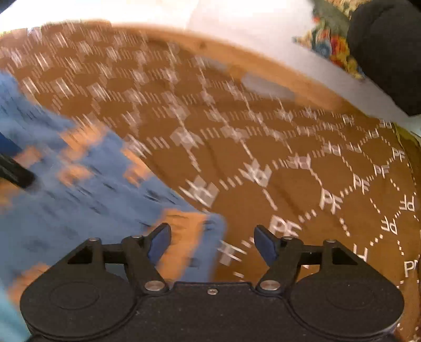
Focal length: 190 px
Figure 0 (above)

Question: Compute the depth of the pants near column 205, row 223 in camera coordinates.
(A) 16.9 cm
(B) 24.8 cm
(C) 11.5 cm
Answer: A

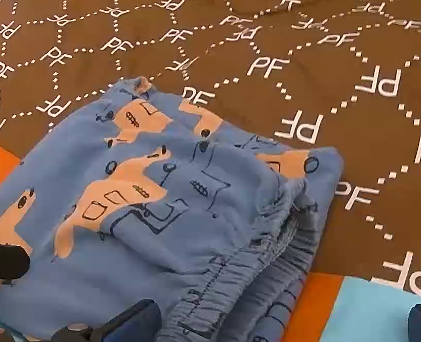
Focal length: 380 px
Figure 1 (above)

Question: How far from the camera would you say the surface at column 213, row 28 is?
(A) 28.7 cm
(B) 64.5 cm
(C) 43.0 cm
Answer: C

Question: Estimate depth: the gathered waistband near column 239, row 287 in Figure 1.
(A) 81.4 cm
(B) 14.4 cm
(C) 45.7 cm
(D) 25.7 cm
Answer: B

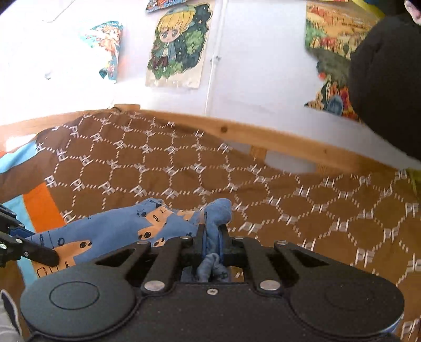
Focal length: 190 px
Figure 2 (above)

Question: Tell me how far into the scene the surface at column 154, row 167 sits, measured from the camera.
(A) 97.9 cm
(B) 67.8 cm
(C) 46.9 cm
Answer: C

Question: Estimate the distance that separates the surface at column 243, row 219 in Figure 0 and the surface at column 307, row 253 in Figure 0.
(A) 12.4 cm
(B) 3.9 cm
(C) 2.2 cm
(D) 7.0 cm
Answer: A

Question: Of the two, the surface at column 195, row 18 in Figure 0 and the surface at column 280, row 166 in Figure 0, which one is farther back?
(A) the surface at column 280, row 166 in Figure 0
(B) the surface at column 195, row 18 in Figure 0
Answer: B

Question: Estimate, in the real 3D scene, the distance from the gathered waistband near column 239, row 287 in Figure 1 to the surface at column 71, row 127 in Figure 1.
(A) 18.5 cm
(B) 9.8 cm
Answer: A

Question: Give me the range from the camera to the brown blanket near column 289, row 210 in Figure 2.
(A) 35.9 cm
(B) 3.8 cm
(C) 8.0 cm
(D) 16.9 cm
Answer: A

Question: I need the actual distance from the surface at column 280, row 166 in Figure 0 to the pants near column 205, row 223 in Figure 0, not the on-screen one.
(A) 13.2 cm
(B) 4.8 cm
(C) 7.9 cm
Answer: A

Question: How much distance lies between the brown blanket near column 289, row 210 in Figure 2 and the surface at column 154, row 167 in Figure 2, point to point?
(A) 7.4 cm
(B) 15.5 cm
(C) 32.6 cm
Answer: C

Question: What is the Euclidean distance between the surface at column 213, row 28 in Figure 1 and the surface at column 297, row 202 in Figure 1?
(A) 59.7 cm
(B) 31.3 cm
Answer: B

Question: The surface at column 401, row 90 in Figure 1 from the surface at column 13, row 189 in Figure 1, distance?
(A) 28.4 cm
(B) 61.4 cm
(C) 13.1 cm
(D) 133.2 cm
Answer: A

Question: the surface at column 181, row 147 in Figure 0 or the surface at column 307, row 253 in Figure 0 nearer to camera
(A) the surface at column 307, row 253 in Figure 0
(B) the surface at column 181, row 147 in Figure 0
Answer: A

